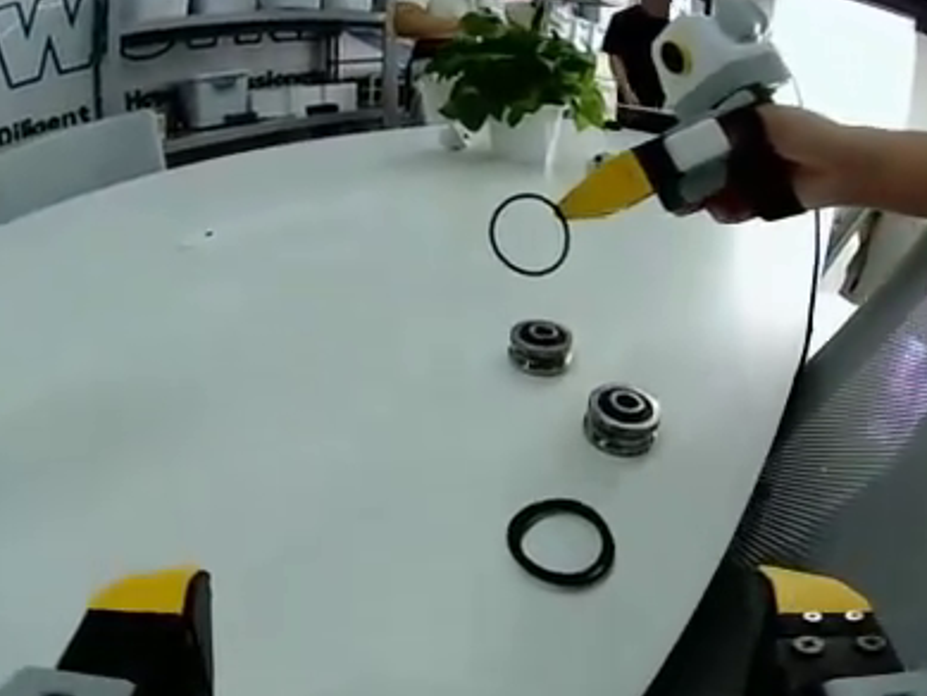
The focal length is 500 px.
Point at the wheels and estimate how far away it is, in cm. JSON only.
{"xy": [542, 344], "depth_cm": 31.8}
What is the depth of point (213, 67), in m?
2.09
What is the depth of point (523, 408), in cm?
28.7
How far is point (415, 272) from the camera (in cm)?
44.7
